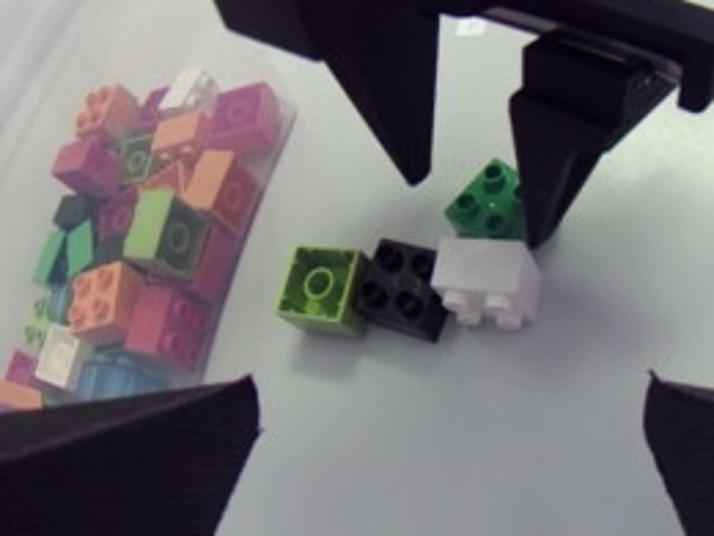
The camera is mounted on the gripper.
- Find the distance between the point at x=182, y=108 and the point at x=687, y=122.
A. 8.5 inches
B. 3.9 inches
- A
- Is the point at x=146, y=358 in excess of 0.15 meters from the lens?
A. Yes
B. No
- A
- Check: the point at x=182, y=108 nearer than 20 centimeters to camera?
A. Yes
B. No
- B
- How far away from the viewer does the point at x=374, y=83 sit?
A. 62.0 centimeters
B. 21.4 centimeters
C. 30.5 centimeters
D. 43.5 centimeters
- B
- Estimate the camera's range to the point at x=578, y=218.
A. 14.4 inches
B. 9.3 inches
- B
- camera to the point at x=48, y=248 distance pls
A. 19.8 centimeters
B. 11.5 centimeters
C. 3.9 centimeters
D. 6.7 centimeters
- A
